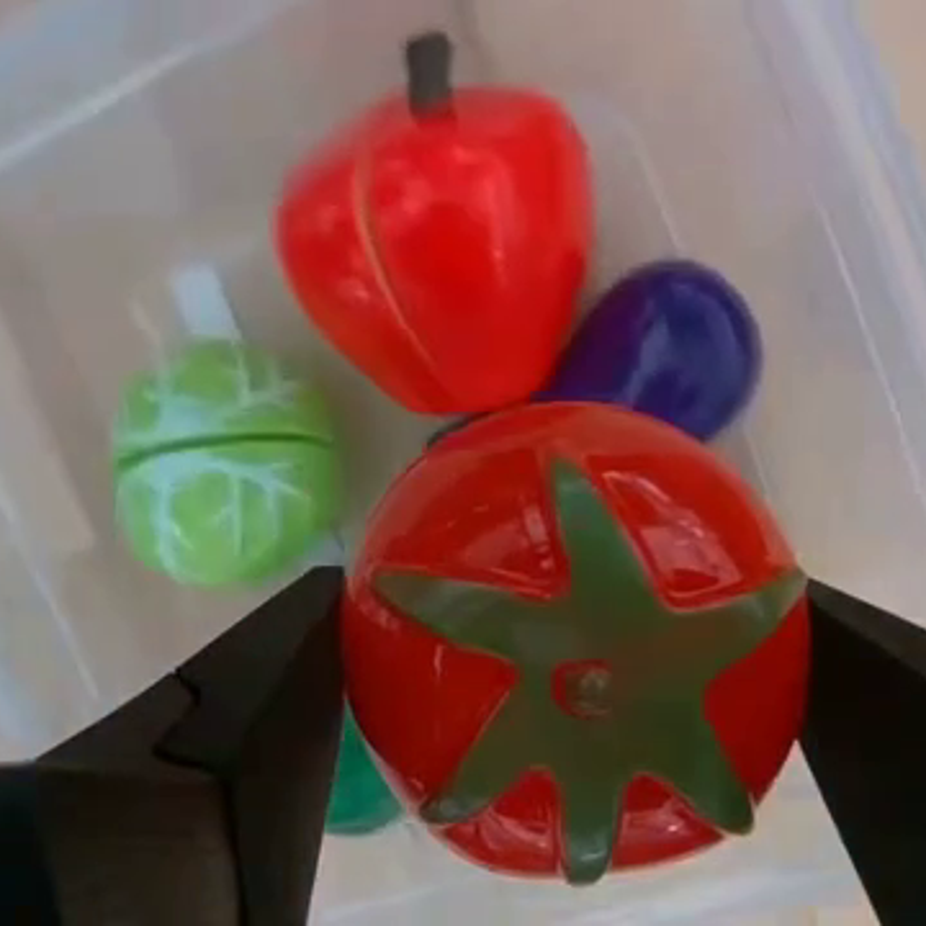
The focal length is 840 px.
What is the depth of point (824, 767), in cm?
9.7
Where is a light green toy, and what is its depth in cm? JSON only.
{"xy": [222, 441], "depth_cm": 15.8}
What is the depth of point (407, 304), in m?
0.14
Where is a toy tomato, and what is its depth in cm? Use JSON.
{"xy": [577, 613], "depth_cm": 8.0}
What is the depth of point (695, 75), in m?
0.18
